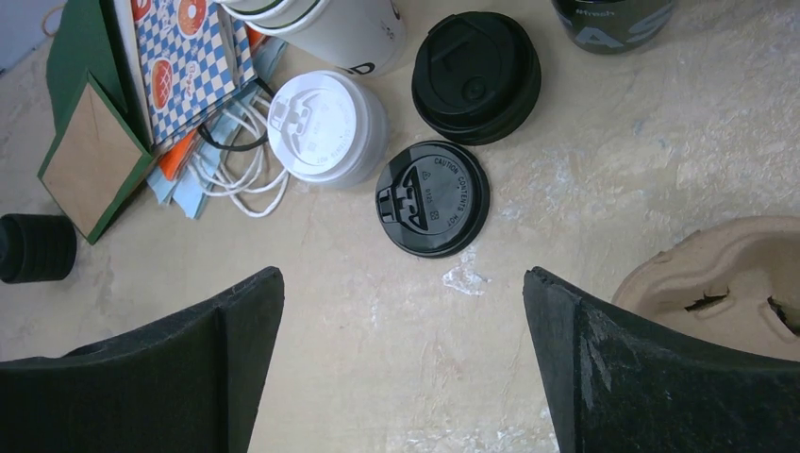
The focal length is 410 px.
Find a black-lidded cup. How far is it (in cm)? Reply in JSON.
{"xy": [612, 25], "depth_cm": 21.7}
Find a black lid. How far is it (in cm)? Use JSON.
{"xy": [431, 193], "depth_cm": 30.3}
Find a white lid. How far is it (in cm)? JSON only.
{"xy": [312, 120], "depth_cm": 31.8}
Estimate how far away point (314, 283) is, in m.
0.365
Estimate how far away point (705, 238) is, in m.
0.187
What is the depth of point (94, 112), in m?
0.418
